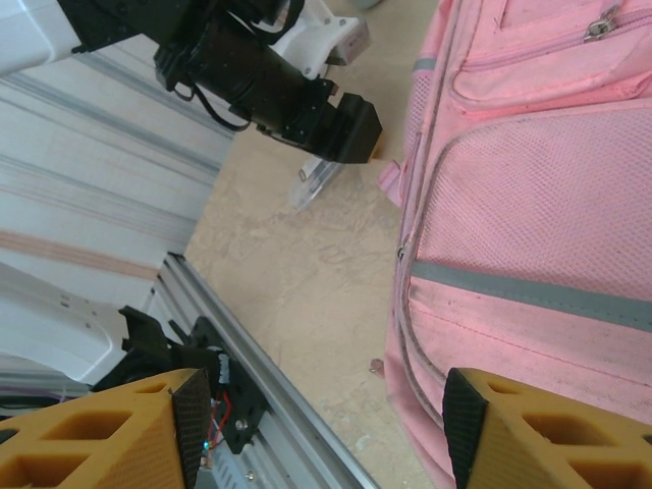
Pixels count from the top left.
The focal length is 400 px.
### How far do the fingertips need to slide left or right to match up with the pink fabric near (526,172) in meters?
Right: 0.096 m.

### Quick one: depth of the grey-green strip near (633,313) in meters?
0.148 m.

### State the lateral offset of the grey-green strip near (633,313) with respect to the gripper tips. (in meters)
Right: 0.114 m.

### Please estimate how far the pink fabric near (526,172) lies ahead of the gripper tips along its pointing axis. (in meters)
0.120 m.

### Which direction along the image's vertical axis must the gripper shift to point at the pink fabric near (526,172)?
Up.

